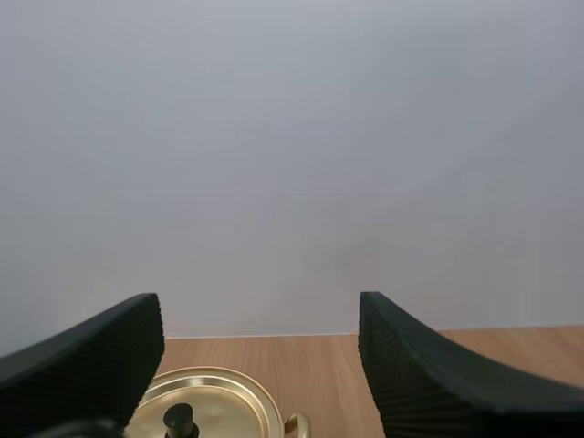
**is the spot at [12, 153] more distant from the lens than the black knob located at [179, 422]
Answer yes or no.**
yes

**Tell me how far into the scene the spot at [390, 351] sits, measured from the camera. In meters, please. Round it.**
0.09 m

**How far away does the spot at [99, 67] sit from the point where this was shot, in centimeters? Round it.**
40 cm

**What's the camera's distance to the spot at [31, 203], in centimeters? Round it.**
45 cm

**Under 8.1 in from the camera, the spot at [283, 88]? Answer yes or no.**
no

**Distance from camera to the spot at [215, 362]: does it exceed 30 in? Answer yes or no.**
no

